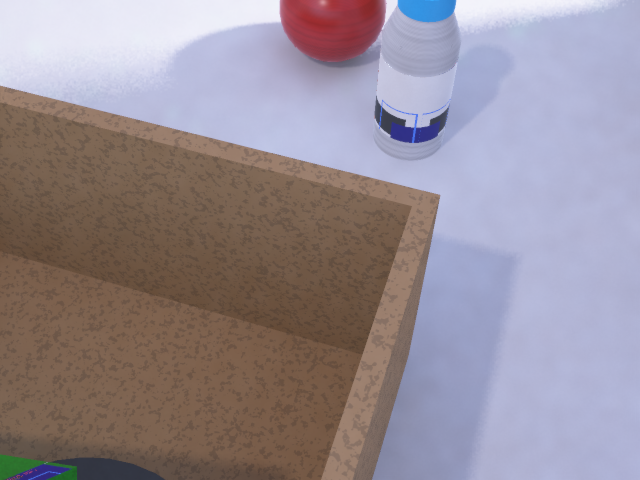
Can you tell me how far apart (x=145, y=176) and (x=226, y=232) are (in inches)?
1.67

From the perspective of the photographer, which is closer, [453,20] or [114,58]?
[453,20]

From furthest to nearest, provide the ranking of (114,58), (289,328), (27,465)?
(114,58) > (289,328) > (27,465)

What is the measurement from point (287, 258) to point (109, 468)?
114mm

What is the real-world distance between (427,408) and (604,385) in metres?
0.088

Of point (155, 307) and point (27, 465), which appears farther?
point (155, 307)

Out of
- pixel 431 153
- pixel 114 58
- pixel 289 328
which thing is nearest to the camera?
pixel 289 328

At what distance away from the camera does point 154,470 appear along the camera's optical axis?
381 millimetres

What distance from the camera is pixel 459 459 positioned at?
0.391 m

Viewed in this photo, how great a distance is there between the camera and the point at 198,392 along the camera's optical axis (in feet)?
1.329

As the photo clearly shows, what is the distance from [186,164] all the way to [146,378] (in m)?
0.118

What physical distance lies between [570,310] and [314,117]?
0.192 m

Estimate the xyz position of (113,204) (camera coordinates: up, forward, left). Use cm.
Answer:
(1.6, 38.7, 9.3)

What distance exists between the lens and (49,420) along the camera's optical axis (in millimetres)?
395

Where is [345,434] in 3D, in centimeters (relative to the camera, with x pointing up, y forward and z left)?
(-6.0, 26.7, -0.8)

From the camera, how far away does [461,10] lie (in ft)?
1.950

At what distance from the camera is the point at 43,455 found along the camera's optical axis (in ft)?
1.261

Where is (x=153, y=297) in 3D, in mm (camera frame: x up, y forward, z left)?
(-29, 438, 85)

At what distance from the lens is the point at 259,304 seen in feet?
1.356

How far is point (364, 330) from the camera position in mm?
402

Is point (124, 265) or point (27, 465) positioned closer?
point (27, 465)

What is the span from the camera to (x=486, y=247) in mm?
467

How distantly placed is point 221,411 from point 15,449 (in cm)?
9.3
